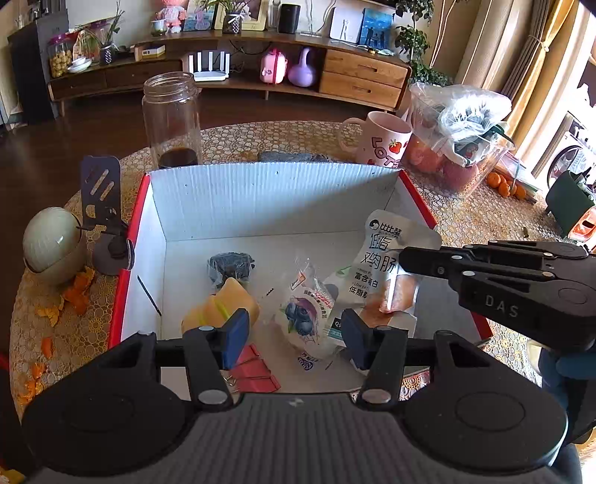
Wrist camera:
1. Work out how far the point at 284,50 is from the camera's viewpoint. A rough figure will do.
1.37 metres.
2. Where in the image do you see the blueberry bread packet, and how far from the camera (in meters)?
308,312, 0.23 metres
3. Between the point at 335,358 and the pink mug, which is further from where the shot was taken?
The pink mug.
4. What's the 3D distance the white chicken snack pouch at 383,260 to the point at 278,264? A rough figure will do.
0.14 metres.
